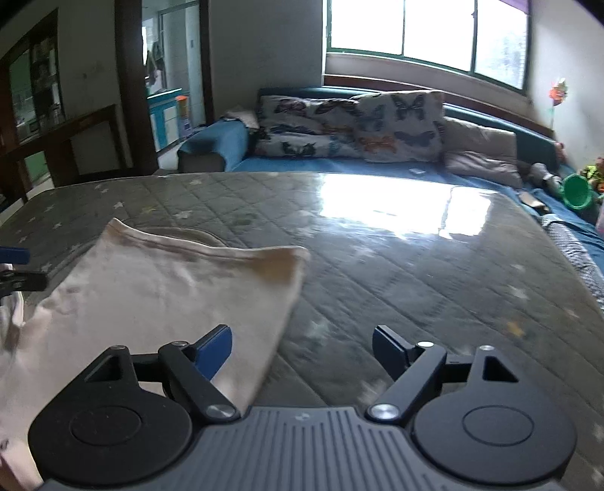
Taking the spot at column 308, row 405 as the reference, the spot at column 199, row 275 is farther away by 96 millimetres.
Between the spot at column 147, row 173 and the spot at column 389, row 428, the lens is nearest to the spot at column 389, row 428.
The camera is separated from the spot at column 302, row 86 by 1622 millimetres.
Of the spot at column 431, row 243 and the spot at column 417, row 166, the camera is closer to the spot at column 431, row 243.
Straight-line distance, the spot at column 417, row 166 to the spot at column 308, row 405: 1574 millimetres.
